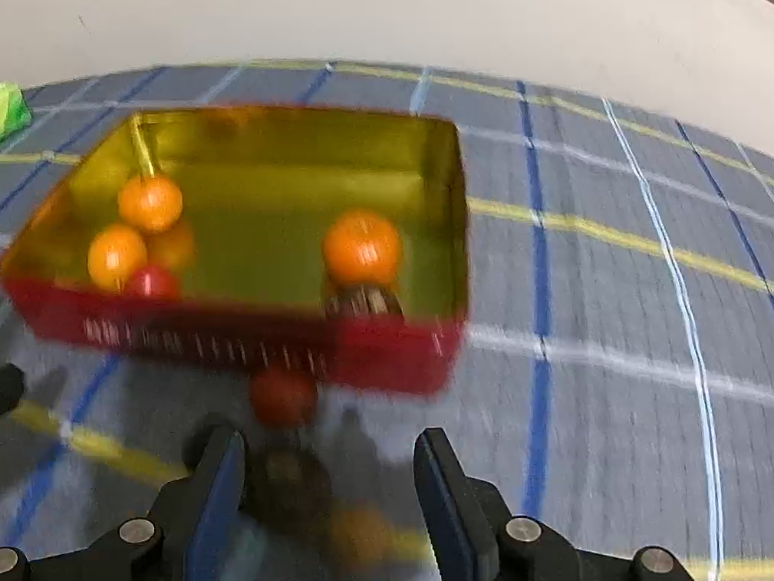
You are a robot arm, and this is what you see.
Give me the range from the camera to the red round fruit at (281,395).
Around 18.8 centimetres.
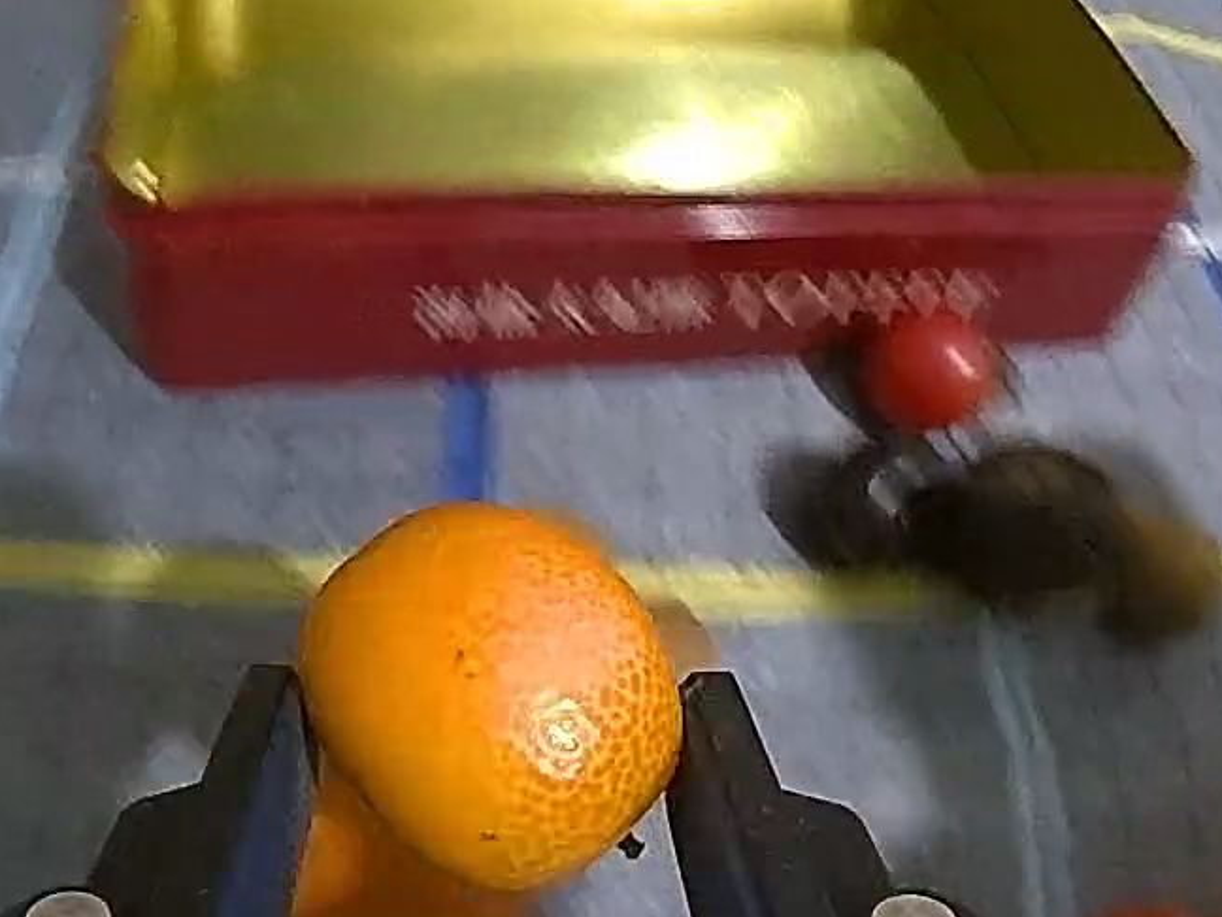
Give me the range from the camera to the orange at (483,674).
Around 10.5 centimetres.
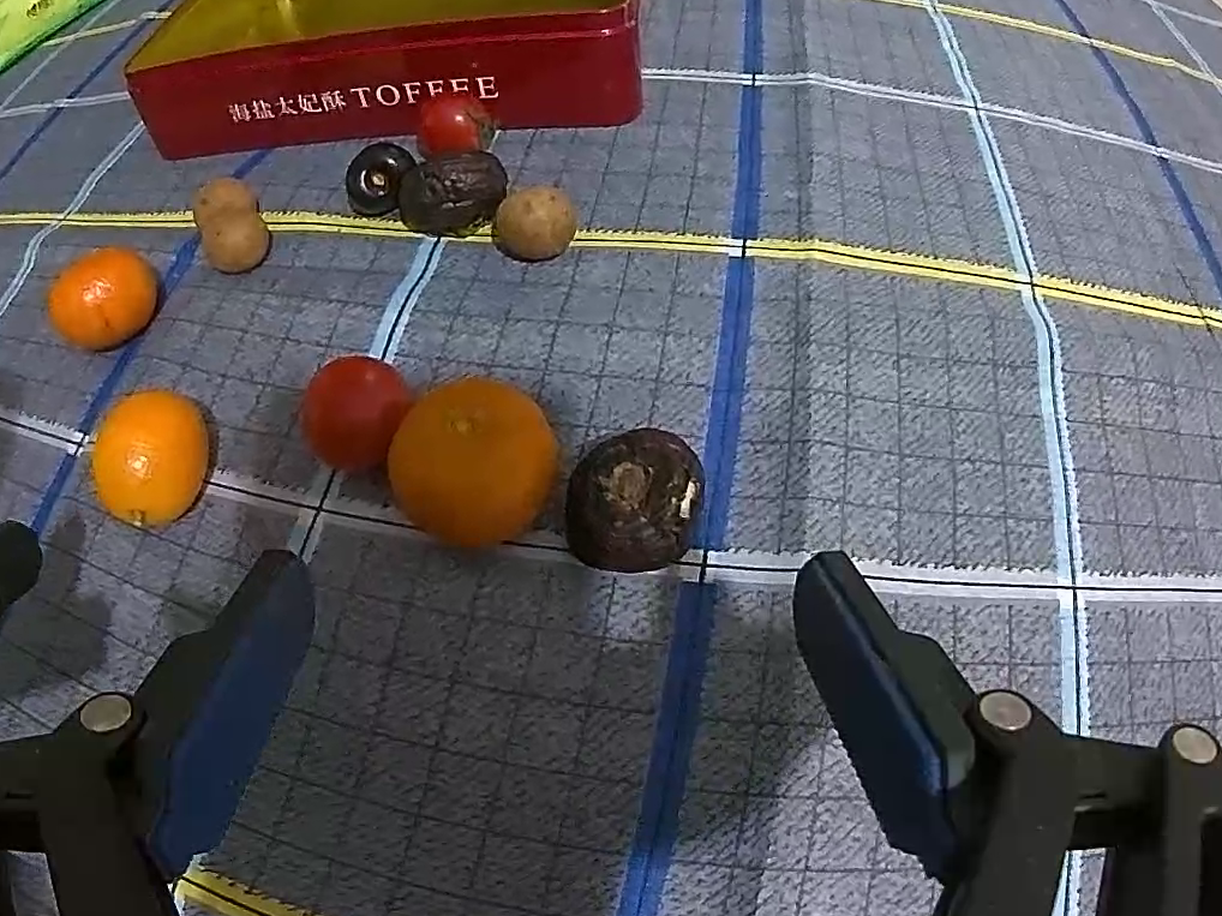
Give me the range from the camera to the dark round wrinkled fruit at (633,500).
Around 16.7 centimetres.
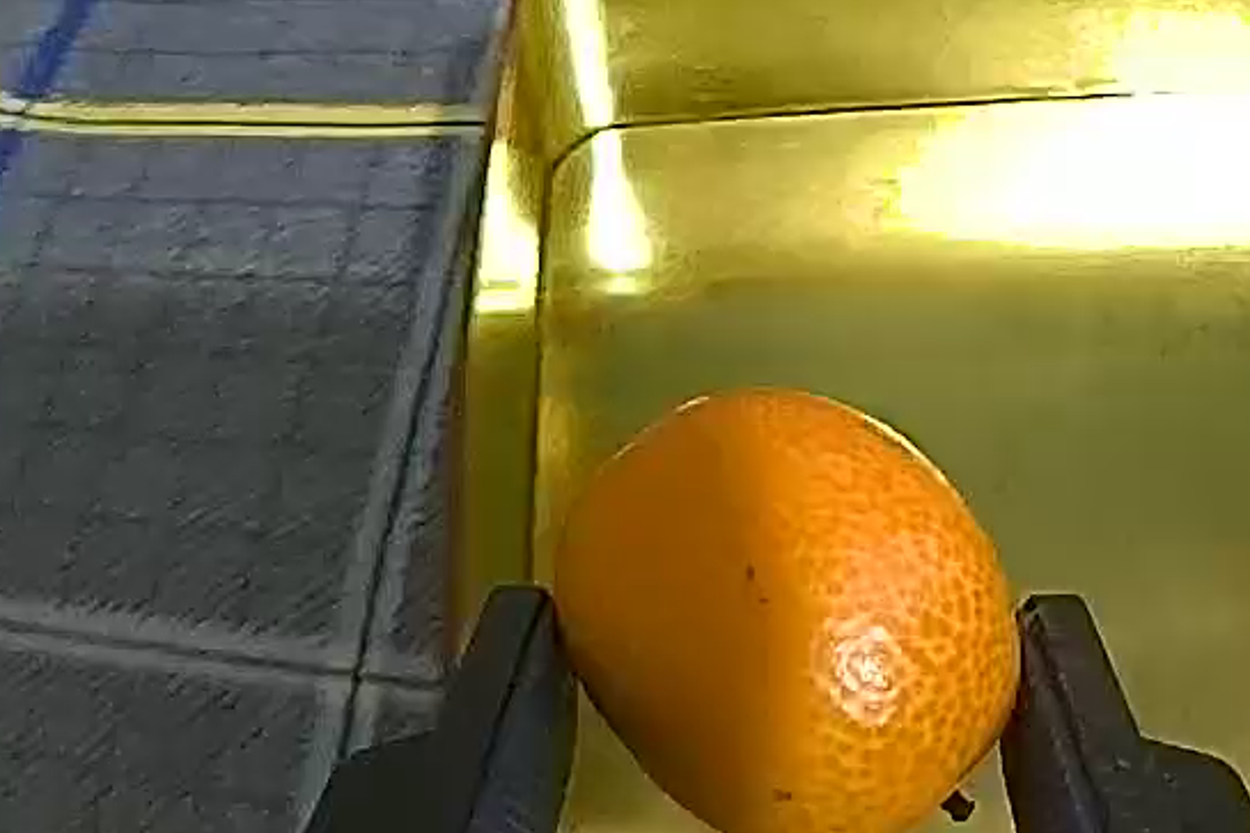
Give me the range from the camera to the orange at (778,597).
Around 10.1 centimetres.
